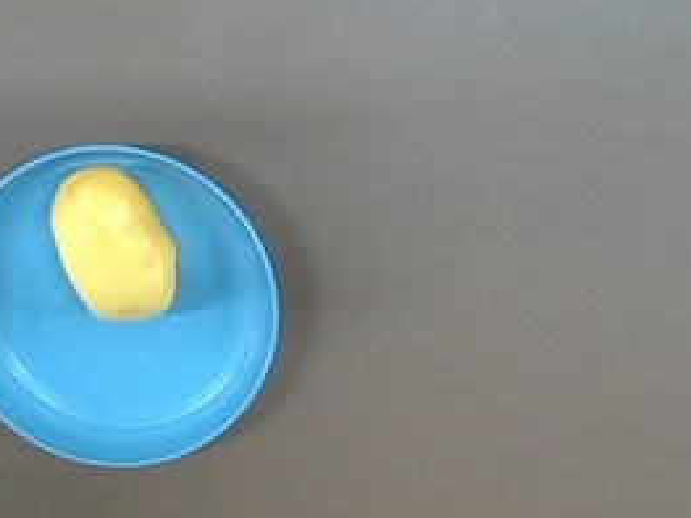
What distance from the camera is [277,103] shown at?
592 millimetres

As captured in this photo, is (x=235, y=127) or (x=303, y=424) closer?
(x=235, y=127)

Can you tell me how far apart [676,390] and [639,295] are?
66 millimetres

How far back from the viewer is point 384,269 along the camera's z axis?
2.019 ft

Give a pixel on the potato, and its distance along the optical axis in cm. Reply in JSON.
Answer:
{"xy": [114, 243], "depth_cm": 56.1}

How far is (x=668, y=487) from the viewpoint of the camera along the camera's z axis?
64.6cm

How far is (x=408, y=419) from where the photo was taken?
2.097ft

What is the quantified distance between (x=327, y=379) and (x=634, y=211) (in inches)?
8.35

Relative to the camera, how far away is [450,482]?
0.65 m

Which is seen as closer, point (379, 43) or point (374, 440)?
point (379, 43)

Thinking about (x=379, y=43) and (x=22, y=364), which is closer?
(x=379, y=43)

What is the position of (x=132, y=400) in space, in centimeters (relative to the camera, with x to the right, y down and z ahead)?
(-13.2, 8.7, 63.6)

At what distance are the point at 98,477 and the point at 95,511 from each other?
0.02m

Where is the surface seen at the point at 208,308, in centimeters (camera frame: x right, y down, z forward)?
(-8.3, 3.0, 61.8)

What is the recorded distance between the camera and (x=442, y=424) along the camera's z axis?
2.098ft

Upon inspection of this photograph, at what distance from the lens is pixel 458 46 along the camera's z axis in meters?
0.58

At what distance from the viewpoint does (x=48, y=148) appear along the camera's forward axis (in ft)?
1.98

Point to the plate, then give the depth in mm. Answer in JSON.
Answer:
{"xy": [166, 364], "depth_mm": 629}

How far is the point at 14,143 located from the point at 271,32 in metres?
0.17
